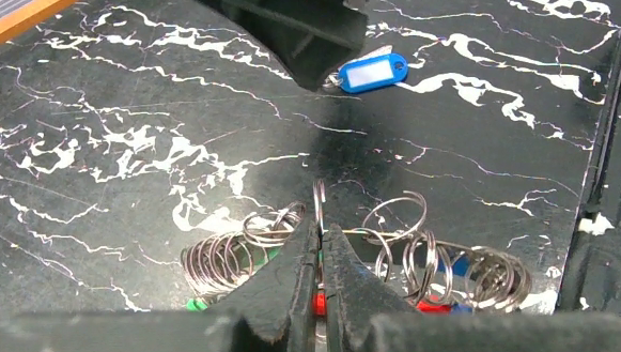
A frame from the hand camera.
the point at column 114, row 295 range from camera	259 millimeters.
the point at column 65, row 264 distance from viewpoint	276 millimeters.
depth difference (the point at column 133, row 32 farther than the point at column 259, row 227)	122 millimeters.
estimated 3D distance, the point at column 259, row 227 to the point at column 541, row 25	246 millimeters.
